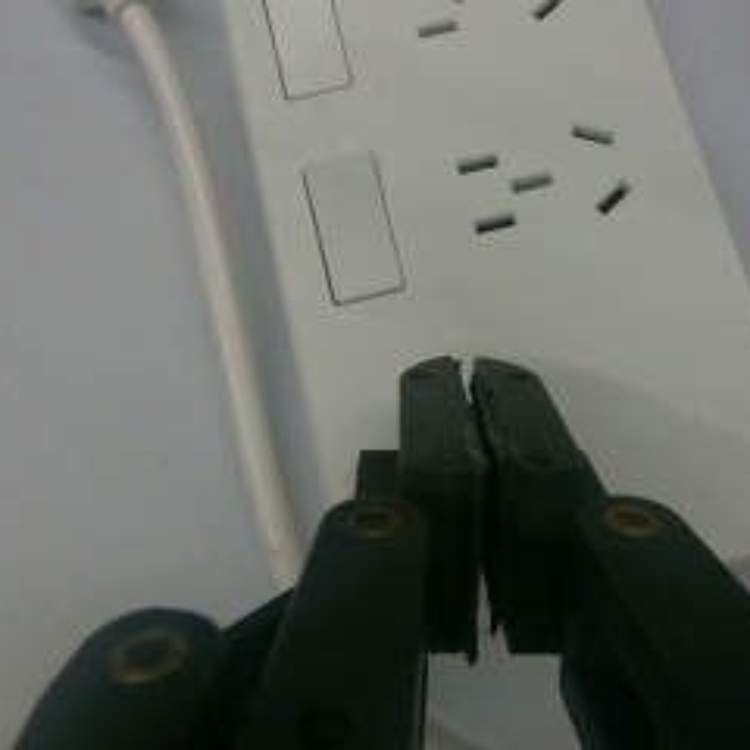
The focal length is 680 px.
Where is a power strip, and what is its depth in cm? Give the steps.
Location: (495, 217)
Edges: (284, 308), (733, 243)
Apparent size = √((733 − 284)² + (308 − 243)²) = 454 px
Actual size ≈ 8.4 cm
Depth = focal length × actual size ÷ apparent size = 680 × 8.4 ÷ 454 = 12.6 cm
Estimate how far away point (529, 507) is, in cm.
7.3
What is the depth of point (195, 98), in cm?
16.4
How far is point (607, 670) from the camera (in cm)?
6.4
